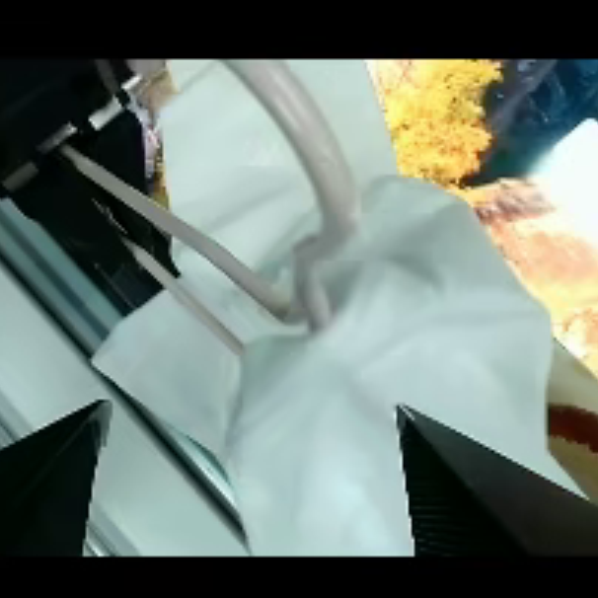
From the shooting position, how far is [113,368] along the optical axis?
0.494 metres

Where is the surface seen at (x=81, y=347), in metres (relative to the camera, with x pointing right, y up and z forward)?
(-0.169, -0.038, 0.516)

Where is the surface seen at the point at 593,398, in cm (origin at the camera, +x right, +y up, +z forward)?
(19.4, -6.6, 46.2)

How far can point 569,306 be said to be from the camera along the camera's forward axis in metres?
0.474

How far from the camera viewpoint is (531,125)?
1.605 ft

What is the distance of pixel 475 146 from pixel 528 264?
0.091 metres

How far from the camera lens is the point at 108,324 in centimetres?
51.6

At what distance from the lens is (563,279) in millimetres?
476

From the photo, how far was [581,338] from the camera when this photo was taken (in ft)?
1.543

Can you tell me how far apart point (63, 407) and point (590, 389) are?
0.379 meters

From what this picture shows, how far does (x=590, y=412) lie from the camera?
1.508 feet

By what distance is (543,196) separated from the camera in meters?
0.484

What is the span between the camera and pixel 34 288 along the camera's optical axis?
1.725 feet

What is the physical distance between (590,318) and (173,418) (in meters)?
0.294

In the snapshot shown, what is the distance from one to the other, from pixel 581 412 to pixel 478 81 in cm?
23.8

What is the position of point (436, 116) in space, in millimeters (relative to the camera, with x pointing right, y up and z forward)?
(96, 128, 498)

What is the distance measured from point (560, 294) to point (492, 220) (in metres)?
0.068

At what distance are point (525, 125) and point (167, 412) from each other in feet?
1.053
